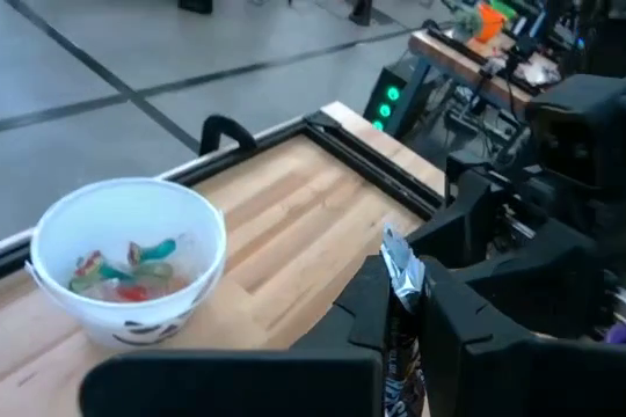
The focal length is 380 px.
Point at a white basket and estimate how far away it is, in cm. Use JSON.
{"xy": [143, 210], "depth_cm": 37.8}
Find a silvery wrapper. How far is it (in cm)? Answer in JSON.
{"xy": [405, 381], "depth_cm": 9.6}
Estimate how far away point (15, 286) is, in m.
0.370
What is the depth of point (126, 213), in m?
0.371
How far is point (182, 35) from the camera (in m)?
2.694
